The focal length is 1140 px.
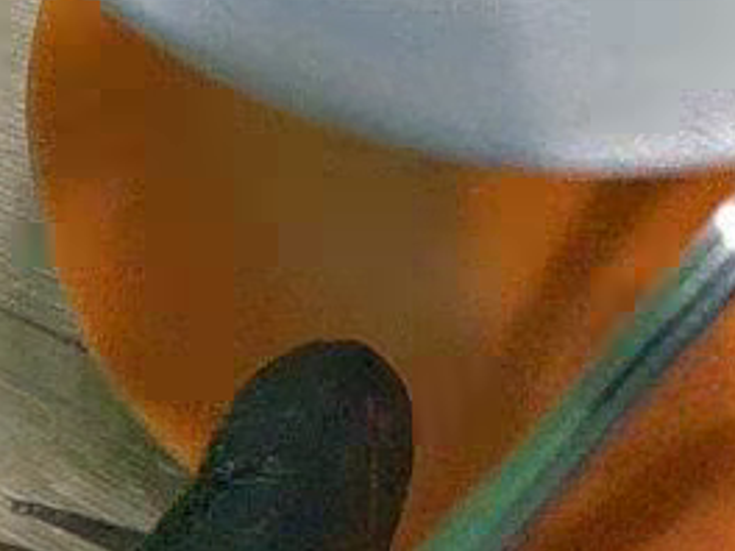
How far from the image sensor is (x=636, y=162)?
113 millimetres

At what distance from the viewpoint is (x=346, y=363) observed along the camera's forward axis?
0.10 metres

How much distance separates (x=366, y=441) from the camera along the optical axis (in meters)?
0.09

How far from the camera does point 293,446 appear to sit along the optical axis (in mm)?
80

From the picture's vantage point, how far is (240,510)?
7.3 cm
